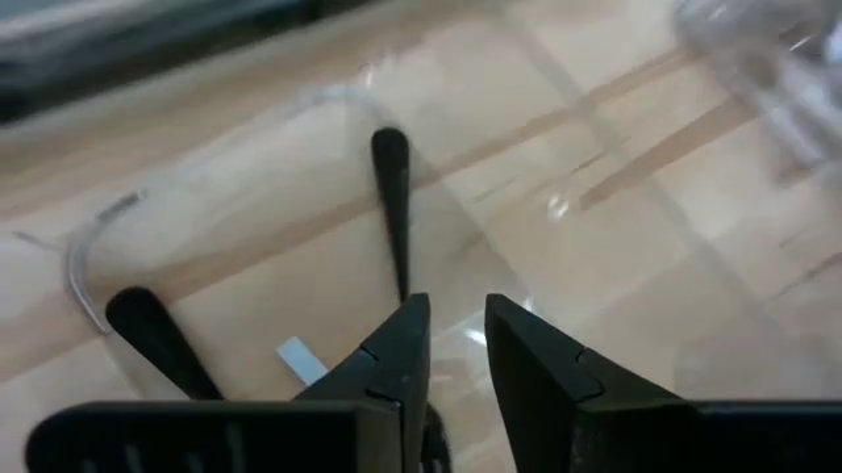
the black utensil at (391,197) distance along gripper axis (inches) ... 3.2
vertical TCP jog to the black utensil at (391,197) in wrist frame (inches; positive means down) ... -0.4
